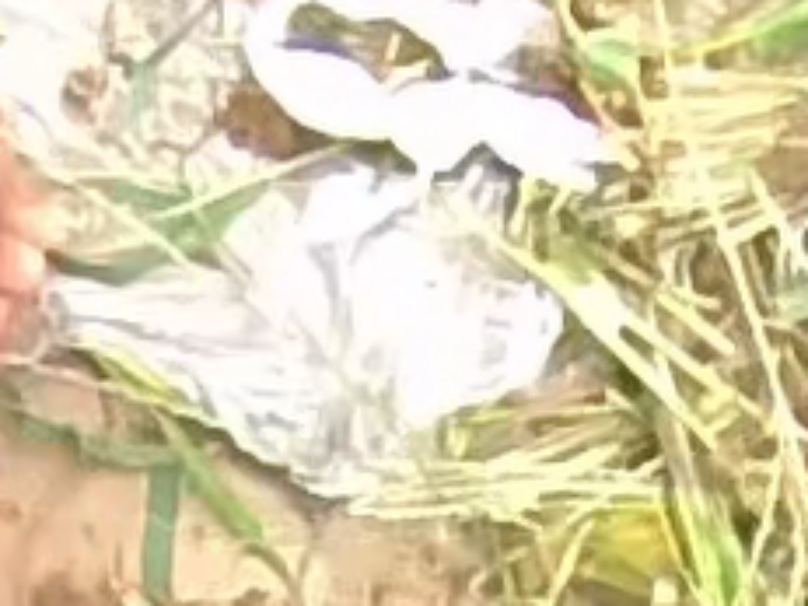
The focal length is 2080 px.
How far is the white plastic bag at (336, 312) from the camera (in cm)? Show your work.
Endpoints: (49, 283), (560, 332)
Real span ~ 13.9 cm
Apparent span = sqrt((560 - 49)**2 + (332 - 283)**2) = 513 px
Distance from the camera = focal length * real span / apparent span = 2080 * 13.9 / 513 = 56.4 cm
